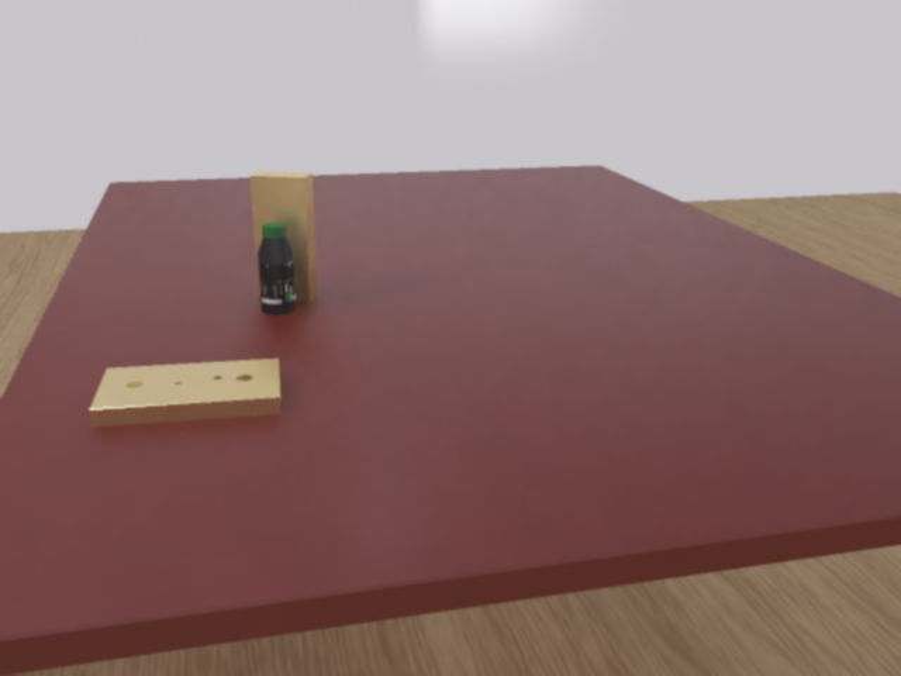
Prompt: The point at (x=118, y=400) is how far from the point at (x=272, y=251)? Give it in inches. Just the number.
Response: 12.9

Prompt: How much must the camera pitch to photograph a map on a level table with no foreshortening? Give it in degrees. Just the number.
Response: 70

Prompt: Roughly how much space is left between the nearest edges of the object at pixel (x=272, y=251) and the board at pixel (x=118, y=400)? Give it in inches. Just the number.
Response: 7.7

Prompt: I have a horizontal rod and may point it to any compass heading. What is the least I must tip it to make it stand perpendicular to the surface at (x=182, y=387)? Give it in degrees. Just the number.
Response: 90

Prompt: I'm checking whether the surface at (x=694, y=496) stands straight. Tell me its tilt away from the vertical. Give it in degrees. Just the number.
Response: 90

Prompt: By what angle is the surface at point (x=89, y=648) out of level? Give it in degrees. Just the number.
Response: 90

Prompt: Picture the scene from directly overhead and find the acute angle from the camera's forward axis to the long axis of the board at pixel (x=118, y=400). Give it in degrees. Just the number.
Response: 79

